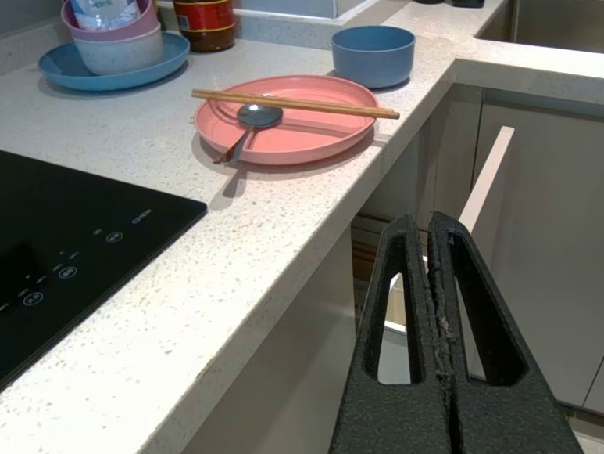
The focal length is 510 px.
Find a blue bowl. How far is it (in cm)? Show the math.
Location: (362, 66)
Opposite edges: (334, 57), (413, 57)
Size in the image = 413 - 334 = 79 px
True size ≈ 10.1 cm
Distance from the camera = focal length × true size / size in the image = 510 × 10.1 / 79 = 65.2 cm
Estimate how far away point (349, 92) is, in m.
0.603
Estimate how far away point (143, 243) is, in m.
0.404
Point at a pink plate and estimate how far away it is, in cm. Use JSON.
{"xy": [313, 133], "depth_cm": 55.4}
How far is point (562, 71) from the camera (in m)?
0.719
